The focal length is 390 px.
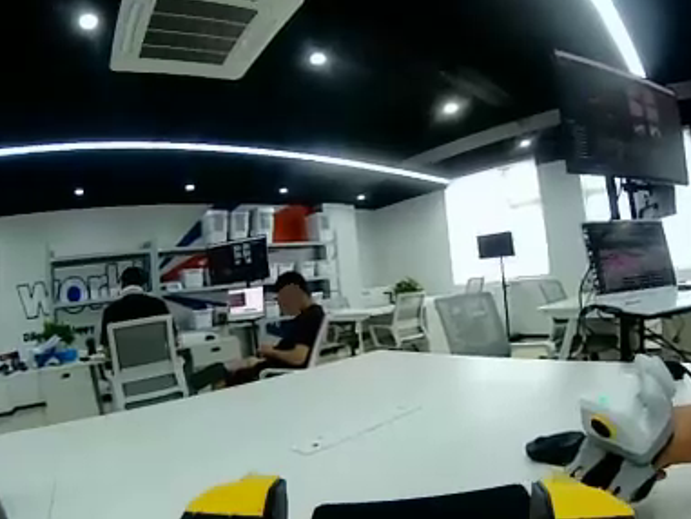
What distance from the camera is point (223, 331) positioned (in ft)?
9.361

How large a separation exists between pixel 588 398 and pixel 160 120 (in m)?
4.053

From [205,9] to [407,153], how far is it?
12.832 ft

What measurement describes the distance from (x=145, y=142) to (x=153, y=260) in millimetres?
1764

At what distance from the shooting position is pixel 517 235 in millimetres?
5061

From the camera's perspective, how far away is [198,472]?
510mm

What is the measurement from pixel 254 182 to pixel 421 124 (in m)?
2.564

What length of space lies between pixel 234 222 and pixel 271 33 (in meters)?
3.537

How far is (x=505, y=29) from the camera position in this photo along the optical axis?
2355mm

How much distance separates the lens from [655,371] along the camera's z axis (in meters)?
0.210

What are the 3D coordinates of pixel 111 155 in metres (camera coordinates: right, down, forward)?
(-2.788, -1.271, 3.771)

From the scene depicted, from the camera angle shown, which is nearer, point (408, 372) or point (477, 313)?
point (408, 372)

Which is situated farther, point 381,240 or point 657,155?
point 381,240

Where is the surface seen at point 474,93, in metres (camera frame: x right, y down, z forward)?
(1.228, -1.716, 3.459)

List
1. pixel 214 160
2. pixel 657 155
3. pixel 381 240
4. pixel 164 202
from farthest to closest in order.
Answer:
pixel 381 240 → pixel 164 202 → pixel 214 160 → pixel 657 155

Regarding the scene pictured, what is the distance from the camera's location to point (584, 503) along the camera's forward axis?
6.6 cm

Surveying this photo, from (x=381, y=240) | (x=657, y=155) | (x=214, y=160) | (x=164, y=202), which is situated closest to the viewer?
(x=657, y=155)

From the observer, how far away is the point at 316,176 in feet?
18.507

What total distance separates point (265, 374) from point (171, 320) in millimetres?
682

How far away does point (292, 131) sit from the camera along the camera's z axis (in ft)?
13.718

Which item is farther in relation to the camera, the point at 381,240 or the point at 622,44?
the point at 381,240

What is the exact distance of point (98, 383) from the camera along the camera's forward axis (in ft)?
7.242

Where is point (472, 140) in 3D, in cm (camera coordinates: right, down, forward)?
(156.6, -155.5, 454.1)
